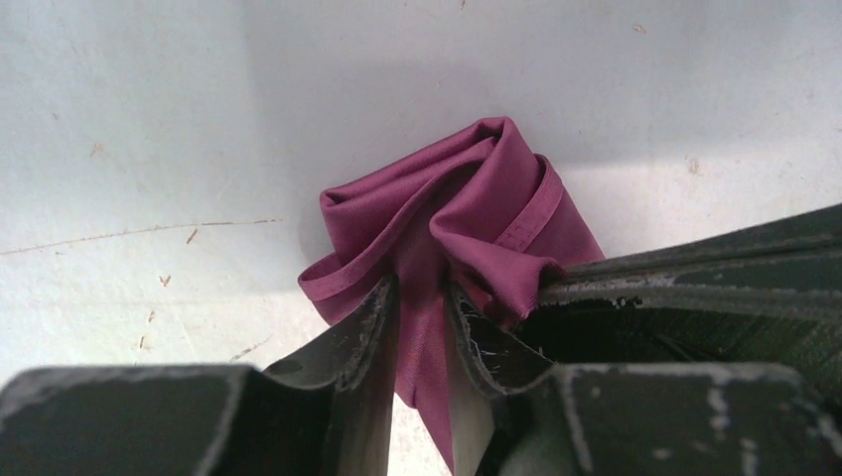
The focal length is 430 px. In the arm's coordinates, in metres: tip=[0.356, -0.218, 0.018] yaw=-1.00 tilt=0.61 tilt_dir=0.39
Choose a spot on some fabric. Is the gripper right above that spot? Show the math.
Fabric: at (463, 213)
Where the gripper would land: (418, 290)
Error right in the image ≈ 0.010 m
Error up in the image ≈ 0.033 m
Image right, in the arm's axes = (cos(yaw), sin(yaw)) = (cos(-1.00), sin(-1.00)) = (0.540, -0.841)
Image up, in the arm's axes = (-sin(yaw), cos(yaw)) = (0.841, 0.540)
Move = error right × image right + error up × image up = 0.010 × (0.540, -0.841) + 0.033 × (0.841, 0.540) = (0.033, 0.009) m
Goal = tip + move = (0.356, -0.218) + (0.033, 0.009) = (0.389, -0.209) m
Distance to move = √(0.033² + 0.009²) = 0.034 m
Lined up (within 0.02 m)? 0.034 ≥ 0.02, so no
